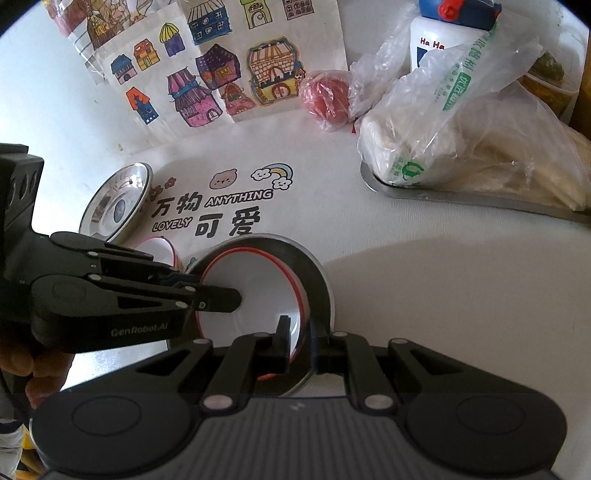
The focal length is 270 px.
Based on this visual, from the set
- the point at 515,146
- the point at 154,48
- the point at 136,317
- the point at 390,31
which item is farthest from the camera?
the point at 154,48

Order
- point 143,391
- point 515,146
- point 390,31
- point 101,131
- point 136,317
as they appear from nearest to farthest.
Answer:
point 143,391, point 136,317, point 515,146, point 390,31, point 101,131

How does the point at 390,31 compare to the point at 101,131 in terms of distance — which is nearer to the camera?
the point at 390,31

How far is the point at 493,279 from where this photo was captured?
0.597 feet

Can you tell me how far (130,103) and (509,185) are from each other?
0.553 meters

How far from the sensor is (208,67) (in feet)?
1.004

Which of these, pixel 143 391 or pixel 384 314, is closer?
pixel 143 391

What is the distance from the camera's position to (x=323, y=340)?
0.101m

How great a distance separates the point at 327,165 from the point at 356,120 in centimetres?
7.3

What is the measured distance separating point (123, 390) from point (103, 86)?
514 mm

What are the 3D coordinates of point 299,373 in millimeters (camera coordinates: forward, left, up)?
(139, 0, -63)

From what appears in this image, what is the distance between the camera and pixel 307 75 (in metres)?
0.291

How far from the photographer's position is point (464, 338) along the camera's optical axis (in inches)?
6.68

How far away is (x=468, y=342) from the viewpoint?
6.57 inches

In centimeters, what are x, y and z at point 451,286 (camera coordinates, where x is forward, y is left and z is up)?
(19.2, -12.0, -2.4)

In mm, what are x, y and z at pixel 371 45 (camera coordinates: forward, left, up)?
(266, -93, 271)

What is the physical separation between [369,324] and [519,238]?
0.161 meters

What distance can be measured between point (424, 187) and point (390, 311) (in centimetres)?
11.6

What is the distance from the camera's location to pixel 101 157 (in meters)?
0.468

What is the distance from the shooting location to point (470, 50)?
0.428ft

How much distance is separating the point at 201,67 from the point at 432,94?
31.4 centimetres

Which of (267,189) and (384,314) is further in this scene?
(267,189)

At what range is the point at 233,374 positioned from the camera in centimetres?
7.0
